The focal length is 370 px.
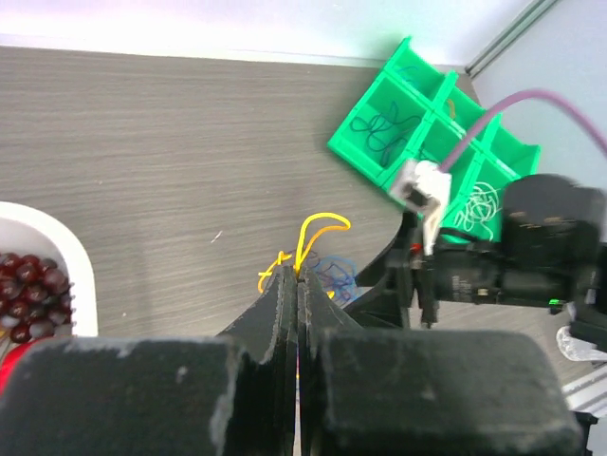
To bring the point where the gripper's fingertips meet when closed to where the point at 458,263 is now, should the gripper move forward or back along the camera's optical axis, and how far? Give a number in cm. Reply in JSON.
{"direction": "forward", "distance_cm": 18.3}

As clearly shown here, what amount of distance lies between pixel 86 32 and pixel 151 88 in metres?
0.132

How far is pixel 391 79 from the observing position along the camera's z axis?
2.218 ft

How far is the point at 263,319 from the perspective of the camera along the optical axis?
91 millimetres

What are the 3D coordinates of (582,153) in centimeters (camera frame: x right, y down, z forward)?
(55.9, -15.4, 73.9)

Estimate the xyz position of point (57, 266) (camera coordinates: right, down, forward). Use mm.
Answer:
(-267, 39, 398)

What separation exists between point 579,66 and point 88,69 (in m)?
0.896

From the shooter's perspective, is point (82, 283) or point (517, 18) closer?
point (82, 283)

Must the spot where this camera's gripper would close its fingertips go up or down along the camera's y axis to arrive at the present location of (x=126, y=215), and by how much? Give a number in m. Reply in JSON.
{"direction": "up", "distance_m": 0.039}

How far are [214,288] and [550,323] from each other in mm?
650

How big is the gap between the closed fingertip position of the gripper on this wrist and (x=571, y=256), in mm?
237

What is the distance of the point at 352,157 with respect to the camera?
2.101 ft

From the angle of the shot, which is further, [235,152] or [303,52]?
[303,52]

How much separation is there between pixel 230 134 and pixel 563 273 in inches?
19.57

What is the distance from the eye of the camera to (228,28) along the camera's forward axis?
0.645 m

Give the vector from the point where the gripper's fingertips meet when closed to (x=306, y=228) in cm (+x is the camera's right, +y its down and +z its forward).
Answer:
(0.7, -2.1, 45.4)

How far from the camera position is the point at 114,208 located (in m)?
0.508

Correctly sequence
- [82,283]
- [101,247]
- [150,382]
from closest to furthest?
[150,382] < [82,283] < [101,247]

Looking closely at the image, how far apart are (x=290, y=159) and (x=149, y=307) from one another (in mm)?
324

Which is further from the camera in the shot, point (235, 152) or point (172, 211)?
point (235, 152)

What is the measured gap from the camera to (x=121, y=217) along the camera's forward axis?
0.508 metres

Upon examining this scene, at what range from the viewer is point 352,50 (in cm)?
78.0

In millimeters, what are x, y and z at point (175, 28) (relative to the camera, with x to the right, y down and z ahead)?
(-216, -337, 620)

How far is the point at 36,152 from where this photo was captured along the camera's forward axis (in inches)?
19.59

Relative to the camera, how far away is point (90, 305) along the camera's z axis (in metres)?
0.330

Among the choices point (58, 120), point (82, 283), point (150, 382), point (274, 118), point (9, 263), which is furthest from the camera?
point (274, 118)

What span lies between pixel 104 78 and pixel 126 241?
26.8 centimetres
